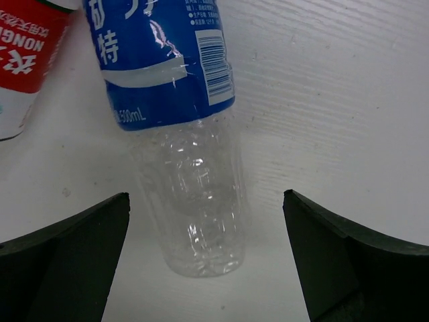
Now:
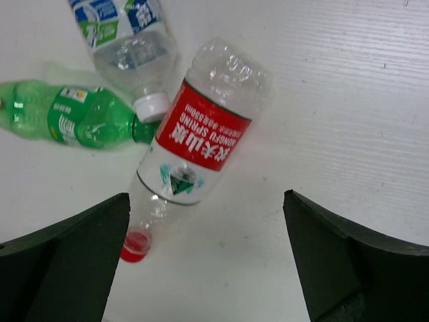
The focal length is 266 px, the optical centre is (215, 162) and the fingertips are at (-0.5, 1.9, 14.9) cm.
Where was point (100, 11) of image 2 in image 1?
out of view
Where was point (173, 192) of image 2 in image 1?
out of view
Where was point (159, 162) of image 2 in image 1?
out of view
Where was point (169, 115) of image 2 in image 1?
out of view
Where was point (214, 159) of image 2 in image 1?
[7, 71]
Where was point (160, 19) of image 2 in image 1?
out of view
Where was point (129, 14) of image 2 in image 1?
out of view
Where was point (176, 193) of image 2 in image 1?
out of view
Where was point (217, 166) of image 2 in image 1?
[19, 84]
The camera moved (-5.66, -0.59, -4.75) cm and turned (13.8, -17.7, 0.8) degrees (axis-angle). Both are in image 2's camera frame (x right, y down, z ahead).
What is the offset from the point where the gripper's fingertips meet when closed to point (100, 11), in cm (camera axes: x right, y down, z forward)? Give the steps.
Match in image 1: out of view, so can't triangulate
Estimated depth ≈ 19.6 cm
Right of the camera ≈ -8.6 cm
Down from the camera ≈ -11.3 cm
From the fingertips = (right, down, depth) - fingertips = (-8.6, -11.3, 19.6) - (-0.5, 1.9, 14.9) = (-8.1, -13.2, 4.7) cm
Between the fingers? no
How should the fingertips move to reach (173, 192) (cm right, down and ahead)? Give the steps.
Match in image 1: out of view, so can't triangulate
Estimated depth ≈ 21.3 cm
Right of the camera = (x - centre x) * depth / focal length = (173 - 215) * 21.3 / 266 = -3.4 cm
Down from the camera = (y - centre y) * depth / focal length = (192 - 162) * 21.3 / 266 = 2.4 cm
From the fingertips = (right, down, depth) - fingertips = (-3.4, 2.4, 21.3) - (-0.5, 1.9, 14.9) = (-2.9, 0.5, 6.4) cm
Between the fingers? no
